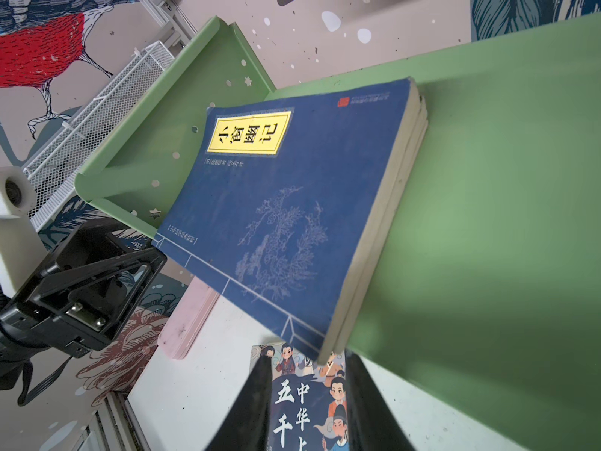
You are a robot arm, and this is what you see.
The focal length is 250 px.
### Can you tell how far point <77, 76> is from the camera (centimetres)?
48.6 cm

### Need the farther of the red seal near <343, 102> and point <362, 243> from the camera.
The red seal near <343, 102>

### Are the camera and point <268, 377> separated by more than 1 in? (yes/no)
Yes

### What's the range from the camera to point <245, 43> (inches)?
10.1 in

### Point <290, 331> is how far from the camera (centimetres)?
11.1 cm

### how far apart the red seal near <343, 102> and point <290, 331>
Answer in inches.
4.6 in

